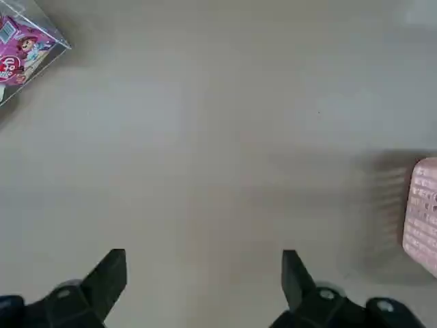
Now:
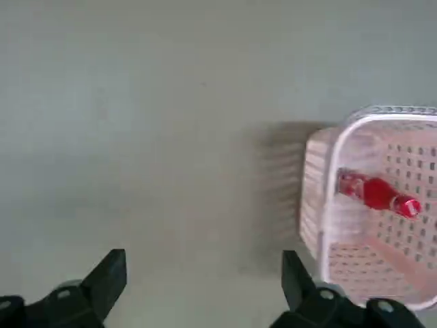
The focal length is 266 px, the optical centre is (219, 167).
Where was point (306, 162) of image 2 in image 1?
[414, 185]
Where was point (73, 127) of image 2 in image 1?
[214, 151]
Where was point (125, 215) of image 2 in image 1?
[252, 227]
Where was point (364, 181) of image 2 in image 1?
out of view
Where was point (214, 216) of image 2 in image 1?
[327, 229]
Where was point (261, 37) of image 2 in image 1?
[378, 80]
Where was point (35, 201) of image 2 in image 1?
[175, 214]
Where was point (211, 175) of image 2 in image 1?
[328, 194]
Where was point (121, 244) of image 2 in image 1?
[246, 252]
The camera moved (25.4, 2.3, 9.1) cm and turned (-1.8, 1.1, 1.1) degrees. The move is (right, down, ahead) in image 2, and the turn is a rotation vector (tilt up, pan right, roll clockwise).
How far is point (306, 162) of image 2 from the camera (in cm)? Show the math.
Same point in image 1: (414, 185)
Lens distortion: small
With the camera's turn undone = (414, 185) rotated by (1.8, -1.1, -1.1) degrees = (406, 173)
Disparity in x = 406 − 306 = 100 px
Pixels from centre = 406 − 219 = 187 px
Depth = (focal length × move right − pixels from centre × move ahead) ÷ disparity = (266 × 25.4 − 187 × 9.1) ÷ 100 = (6756.4 − 1701.7) ÷ 100 = 5054.7 ÷ 100 = 50.5 cm
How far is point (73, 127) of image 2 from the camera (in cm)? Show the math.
Same point in image 1: (214, 151)
Lens distortion: small
With the camera's turn undone = (214, 151) rotated by (1.8, -1.1, -1.1) degrees = (208, 143)
Disparity in x = 208 − 73 = 135 px
Pixels from centre = 208 − 219 = -11 px
Depth = (focal length × move right − pixels from centre × move ahead) ÷ disparity = (266 × 25.4 − (-11) × 9.1) ÷ 135 = (6756.4 − (-100.1)) ÷ 135 = 6856.5 ÷ 135 = 50.8 cm
